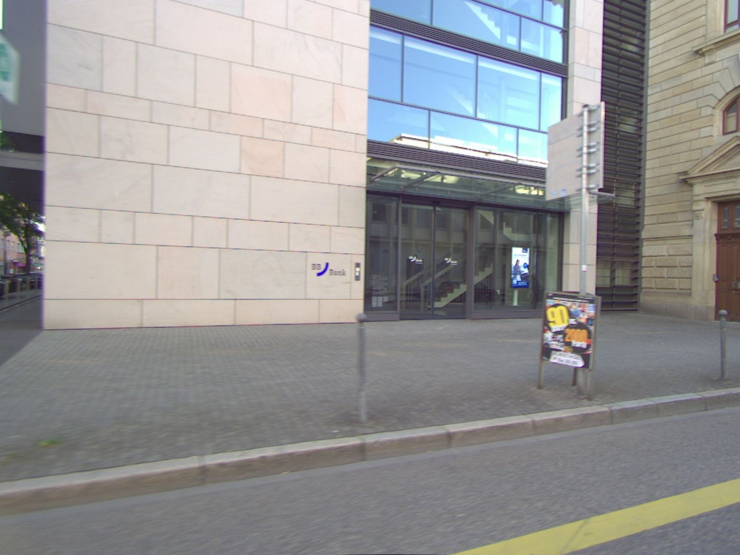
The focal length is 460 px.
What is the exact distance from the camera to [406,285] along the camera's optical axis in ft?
116

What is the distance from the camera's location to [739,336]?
1000 cm

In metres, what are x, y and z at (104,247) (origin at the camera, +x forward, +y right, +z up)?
(9.69, -5.46, 0.59)

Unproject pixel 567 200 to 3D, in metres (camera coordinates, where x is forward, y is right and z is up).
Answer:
(14.59, 6.47, 2.40)

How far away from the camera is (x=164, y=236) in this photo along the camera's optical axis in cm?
1010

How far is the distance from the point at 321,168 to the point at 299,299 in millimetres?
3171

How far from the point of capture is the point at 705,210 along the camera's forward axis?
1503cm

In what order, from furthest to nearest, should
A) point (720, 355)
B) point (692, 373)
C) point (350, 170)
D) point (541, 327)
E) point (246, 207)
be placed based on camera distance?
1. point (350, 170)
2. point (246, 207)
3. point (720, 355)
4. point (692, 373)
5. point (541, 327)

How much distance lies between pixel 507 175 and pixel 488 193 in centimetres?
204

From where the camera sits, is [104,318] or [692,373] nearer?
[692,373]

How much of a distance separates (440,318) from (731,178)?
11157 millimetres

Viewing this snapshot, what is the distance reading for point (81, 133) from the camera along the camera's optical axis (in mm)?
9529

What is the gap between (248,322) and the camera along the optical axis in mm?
9271

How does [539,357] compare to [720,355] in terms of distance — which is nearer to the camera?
[539,357]

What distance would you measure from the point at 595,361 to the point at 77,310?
979 cm

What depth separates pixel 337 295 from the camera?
1163cm

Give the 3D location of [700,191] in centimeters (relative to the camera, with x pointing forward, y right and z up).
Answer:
(1499, 1130, 283)

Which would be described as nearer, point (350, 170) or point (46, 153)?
point (46, 153)

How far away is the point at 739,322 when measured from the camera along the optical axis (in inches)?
502

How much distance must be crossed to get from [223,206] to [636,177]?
49.8 feet

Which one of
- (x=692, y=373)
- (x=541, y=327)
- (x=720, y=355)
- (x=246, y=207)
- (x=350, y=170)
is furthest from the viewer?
(x=350, y=170)

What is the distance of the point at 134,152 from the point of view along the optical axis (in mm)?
9817

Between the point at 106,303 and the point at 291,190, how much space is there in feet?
15.0
